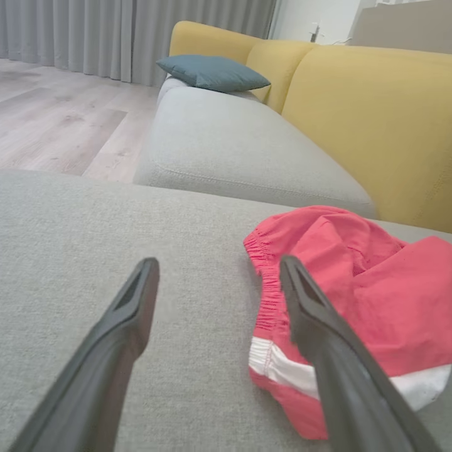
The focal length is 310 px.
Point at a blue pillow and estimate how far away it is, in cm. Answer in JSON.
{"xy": [211, 72], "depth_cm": 155.4}
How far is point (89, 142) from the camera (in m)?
1.571
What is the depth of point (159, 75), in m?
3.362
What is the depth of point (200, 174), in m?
0.624
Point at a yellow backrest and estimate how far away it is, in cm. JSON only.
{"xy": [412, 126], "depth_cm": 69.6}
